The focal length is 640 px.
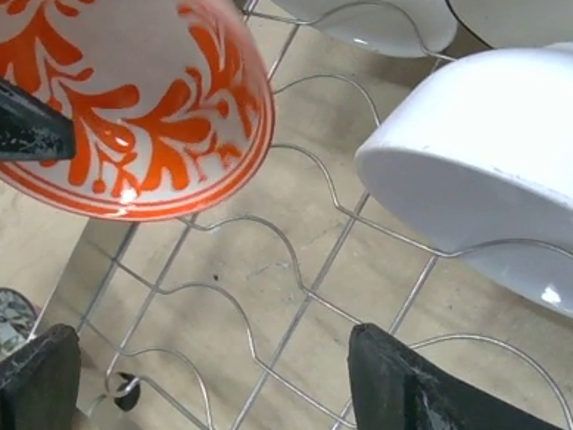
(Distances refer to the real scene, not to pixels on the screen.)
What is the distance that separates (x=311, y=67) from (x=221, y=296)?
5.59 inches

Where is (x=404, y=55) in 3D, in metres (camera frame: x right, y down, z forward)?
(0.055, -0.076, 0.322)

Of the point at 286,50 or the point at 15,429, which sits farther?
the point at 286,50

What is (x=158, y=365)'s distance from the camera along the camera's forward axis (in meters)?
0.370

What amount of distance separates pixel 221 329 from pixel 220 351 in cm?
1.2

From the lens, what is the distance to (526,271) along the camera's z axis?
0.762 ft

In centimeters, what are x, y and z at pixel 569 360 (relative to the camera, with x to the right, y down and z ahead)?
(11.2, 5.8, 26.2)

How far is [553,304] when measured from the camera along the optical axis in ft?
0.827

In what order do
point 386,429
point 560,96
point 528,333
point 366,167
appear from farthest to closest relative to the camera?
point 528,333
point 366,167
point 560,96
point 386,429

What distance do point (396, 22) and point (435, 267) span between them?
11.2 cm

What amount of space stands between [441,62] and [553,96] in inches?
6.35

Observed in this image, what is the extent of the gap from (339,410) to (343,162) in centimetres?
12.8

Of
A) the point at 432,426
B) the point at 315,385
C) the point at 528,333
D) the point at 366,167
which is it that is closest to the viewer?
the point at 432,426

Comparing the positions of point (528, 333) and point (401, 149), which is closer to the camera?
point (401, 149)

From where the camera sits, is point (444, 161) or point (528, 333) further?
point (528, 333)

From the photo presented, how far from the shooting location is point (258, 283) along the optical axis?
13.81 inches

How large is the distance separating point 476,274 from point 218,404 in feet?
0.493

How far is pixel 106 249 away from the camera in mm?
424

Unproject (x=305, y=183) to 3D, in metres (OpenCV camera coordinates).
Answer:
(0.009, -0.017, 0.357)

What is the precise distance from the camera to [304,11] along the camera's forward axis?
0.323m

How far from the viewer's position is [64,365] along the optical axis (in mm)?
127

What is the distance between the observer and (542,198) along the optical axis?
0.177 metres

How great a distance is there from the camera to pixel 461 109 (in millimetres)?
194
